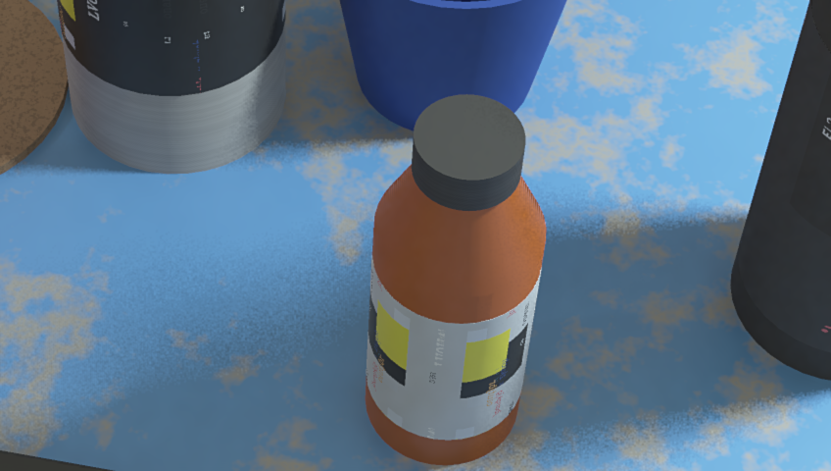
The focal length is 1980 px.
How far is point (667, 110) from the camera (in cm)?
70.6
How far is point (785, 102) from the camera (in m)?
0.585
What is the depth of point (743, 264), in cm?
64.0
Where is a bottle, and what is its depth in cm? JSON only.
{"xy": [454, 286], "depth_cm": 54.0}
